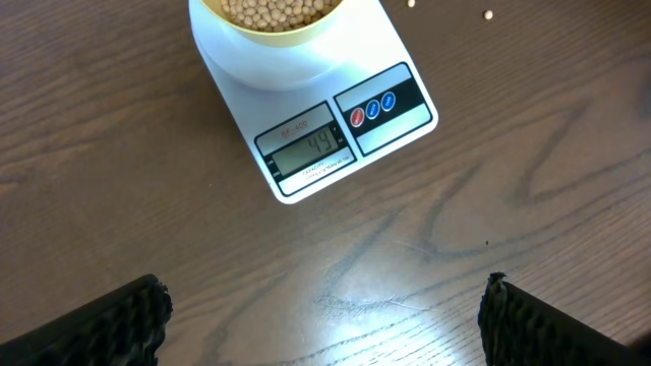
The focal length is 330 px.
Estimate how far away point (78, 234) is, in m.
0.28
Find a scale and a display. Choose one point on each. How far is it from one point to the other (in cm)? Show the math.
Scale: pixel (351, 110), depth: about 27.0 cm
Display: pixel (317, 145), depth: about 27.0 cm
Difference across the image: about 4.0 cm
Depth difference = 27.0 - 27.0 = 0.0 cm
Distance = sqrt(difference across the image^2 + depth difference^2) = sqrt(4.0^2 + 0.0^2) = 4.0 cm
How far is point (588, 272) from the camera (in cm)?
28.3
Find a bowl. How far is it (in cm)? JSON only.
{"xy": [290, 39], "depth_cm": 22.5}
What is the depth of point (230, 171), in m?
0.29
